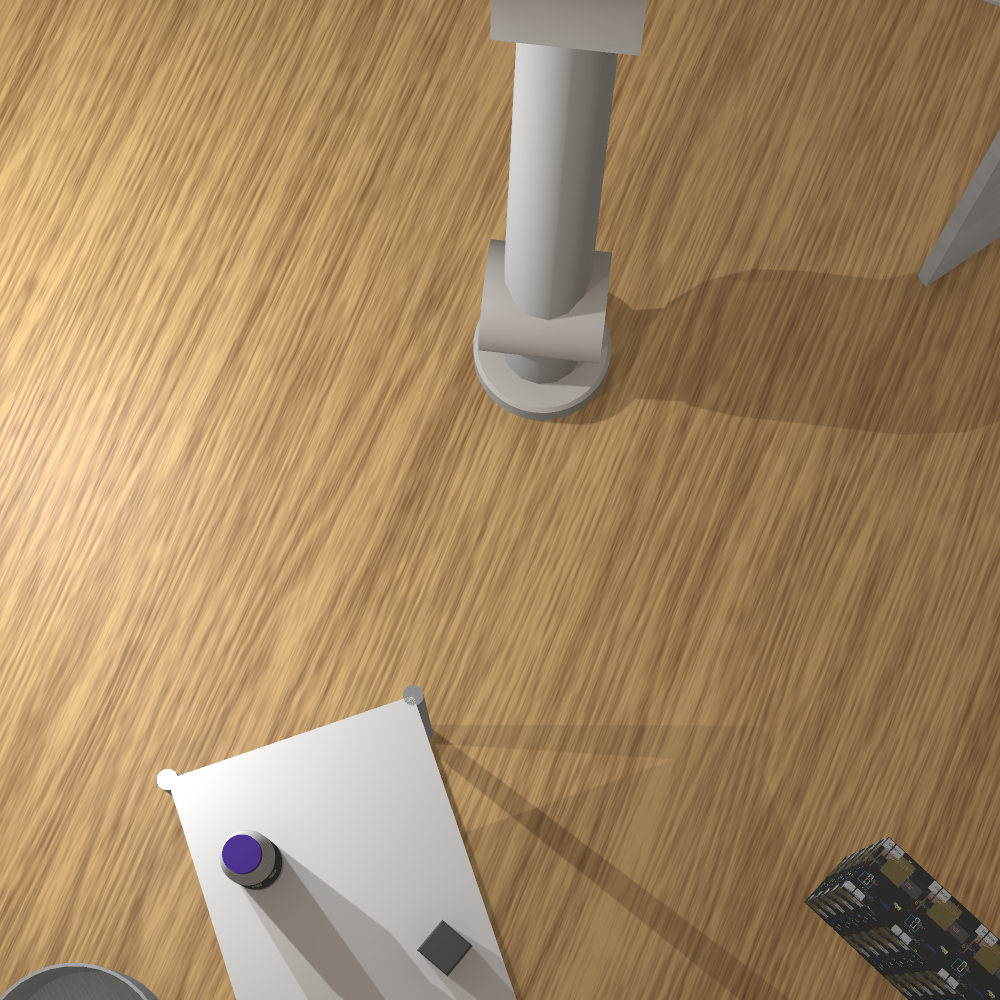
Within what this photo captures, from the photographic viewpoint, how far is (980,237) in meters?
2.214

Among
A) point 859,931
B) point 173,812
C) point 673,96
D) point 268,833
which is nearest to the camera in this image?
point 268,833

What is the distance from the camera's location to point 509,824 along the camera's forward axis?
2.155 m

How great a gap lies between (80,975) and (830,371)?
92.4 centimetres

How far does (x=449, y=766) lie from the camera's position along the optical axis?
7.109 feet

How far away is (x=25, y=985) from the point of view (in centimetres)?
205.4

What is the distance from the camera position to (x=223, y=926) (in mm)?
1874

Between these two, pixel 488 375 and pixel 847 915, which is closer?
pixel 847 915

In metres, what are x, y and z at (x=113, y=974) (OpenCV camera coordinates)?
(-0.344, 0.422, 2.031)

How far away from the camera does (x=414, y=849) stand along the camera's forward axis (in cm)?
188.8

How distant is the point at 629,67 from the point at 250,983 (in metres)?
1.011

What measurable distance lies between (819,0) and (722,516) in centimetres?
55.3

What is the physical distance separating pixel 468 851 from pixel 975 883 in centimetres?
47.7

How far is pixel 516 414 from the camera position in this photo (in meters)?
2.237

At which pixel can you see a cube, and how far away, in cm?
[444, 948], 183.9 cm

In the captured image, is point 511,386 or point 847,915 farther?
point 511,386

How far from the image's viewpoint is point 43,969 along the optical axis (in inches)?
80.00

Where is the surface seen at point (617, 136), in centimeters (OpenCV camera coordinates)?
(11.9, -36.8, 230.8)
